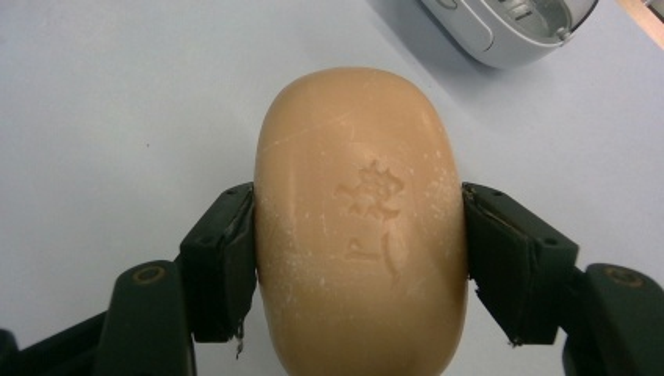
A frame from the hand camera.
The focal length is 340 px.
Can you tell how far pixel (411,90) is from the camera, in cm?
9.3cm

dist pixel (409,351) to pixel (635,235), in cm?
24.6cm

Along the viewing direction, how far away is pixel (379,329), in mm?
74mm

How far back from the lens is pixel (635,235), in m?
0.231m

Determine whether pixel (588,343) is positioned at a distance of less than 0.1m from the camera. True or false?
true

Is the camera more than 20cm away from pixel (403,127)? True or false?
false

